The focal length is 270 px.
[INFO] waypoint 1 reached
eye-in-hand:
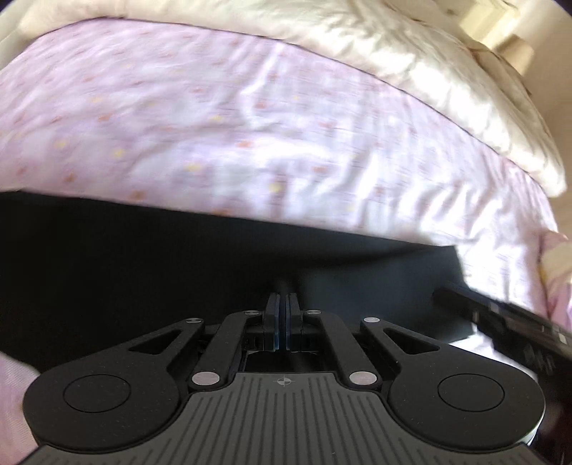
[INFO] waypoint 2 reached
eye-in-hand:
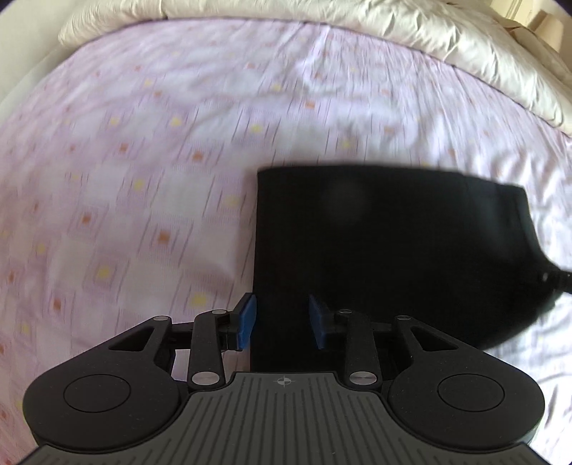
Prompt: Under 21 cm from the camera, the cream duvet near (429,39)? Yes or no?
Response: No

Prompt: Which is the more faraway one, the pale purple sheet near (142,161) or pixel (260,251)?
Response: My answer is the pale purple sheet near (142,161).

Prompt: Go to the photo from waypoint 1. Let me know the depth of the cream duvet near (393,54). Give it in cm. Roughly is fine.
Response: Depth: 38 cm.

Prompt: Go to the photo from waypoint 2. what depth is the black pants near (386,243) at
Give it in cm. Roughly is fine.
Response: 19 cm.

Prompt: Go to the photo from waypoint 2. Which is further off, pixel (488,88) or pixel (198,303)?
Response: My answer is pixel (488,88).

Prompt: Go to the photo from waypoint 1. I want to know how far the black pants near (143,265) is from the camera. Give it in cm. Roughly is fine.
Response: 20 cm.

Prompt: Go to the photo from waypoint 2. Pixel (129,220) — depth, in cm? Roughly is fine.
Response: 20 cm from the camera.

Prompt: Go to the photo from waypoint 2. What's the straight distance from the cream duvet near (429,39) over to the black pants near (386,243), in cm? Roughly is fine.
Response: Somewhere around 46 cm.

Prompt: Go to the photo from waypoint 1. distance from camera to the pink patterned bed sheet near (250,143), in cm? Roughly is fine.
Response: 28 cm from the camera.

